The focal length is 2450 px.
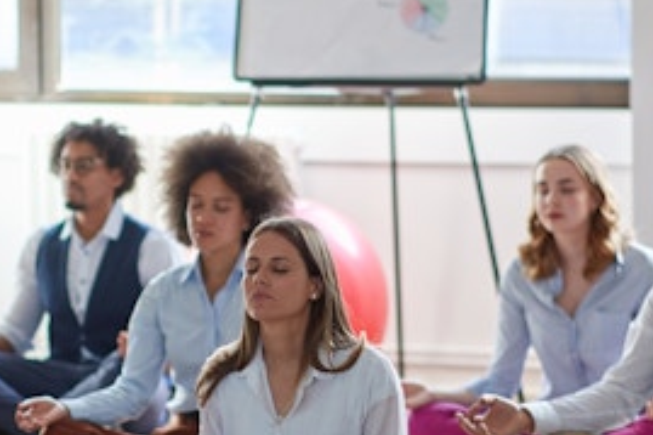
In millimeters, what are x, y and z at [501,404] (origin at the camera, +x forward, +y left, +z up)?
(4583, -326, -349)

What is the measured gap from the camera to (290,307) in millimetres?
4098

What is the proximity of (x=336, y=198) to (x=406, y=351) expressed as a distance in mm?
540

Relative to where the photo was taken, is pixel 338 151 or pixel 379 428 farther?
pixel 338 151

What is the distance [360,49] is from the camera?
6.90m

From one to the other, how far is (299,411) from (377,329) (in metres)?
3.18

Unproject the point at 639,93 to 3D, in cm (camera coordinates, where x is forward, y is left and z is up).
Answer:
(689, -88, 35)

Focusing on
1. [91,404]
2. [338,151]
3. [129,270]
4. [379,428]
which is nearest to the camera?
[379,428]

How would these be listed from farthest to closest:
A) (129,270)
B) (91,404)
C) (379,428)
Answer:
1. (129,270)
2. (91,404)
3. (379,428)

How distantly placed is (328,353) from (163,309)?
133 cm

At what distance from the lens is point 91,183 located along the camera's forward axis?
20.4ft

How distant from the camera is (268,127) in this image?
26.0ft

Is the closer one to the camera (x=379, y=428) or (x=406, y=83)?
(x=379, y=428)

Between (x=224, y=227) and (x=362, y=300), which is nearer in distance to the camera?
(x=224, y=227)

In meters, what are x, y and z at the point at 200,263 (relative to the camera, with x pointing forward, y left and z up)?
(5.43, 0.28, -0.10)

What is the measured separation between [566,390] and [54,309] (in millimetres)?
1419

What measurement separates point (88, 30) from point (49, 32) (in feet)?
0.44

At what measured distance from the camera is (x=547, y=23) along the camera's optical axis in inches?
306

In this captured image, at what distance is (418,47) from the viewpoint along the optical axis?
6.85 metres

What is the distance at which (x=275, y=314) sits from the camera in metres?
4.10

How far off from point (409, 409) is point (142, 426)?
652 mm

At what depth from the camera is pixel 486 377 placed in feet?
19.3

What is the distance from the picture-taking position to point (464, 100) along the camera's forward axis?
276 inches
